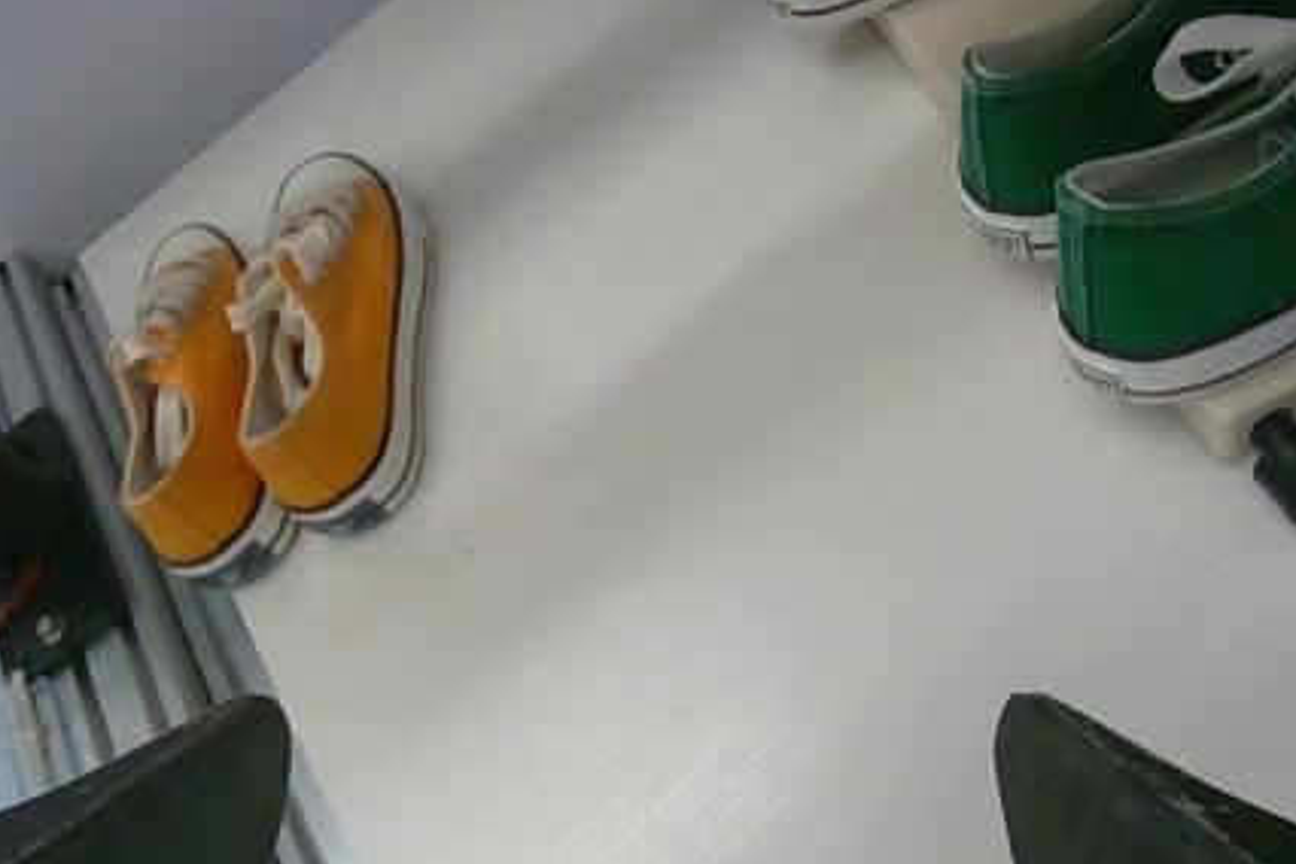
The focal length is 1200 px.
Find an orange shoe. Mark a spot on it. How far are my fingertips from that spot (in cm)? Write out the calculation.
Where the fingertips would meet: pixel (638, 726), depth ≈ 14.9 cm
Orange shoe: pixel (327, 311), depth ≈ 54.8 cm
Ahead = object depth - fingertip depth = 54.8 - 14.9 = 39.9 cm
Right of the fingertips ≈ -15.4 cm
Down from the fingertips ≈ -13.6 cm
Total distance = sqrt(ahead^2 + right^2 + down^2) = sqrt(39.9^2 + (-15.4)^2 + (-13.6)^2) = 44.9 cm
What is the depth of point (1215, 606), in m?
0.38
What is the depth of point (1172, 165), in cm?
35.2
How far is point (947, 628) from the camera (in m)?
0.41
